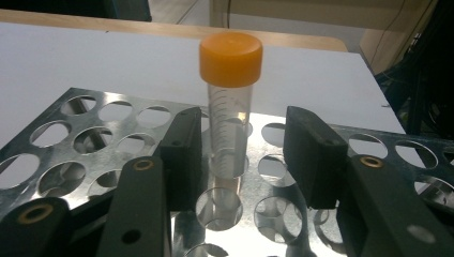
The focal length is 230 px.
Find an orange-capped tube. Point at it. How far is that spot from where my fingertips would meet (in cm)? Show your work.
Where the fingertips would meet: at (245, 142), depth ≈ 11.2 cm
Orange-capped tube: at (230, 49), depth ≈ 7.0 cm
Forward = object depth − fingertip depth = 7.0 − 11.2 = -4.2 cm
Right of the fingertips ≈ -0.8 cm
Down from the fingertips ≈ -3.0 cm
Distance = √(forward² + right² + down²) = √((-4.2)² + (-0.8)² + (-3.0)²) = 5.2 cm
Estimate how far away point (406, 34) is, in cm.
126.6
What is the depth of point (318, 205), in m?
0.077
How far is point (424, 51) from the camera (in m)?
0.983
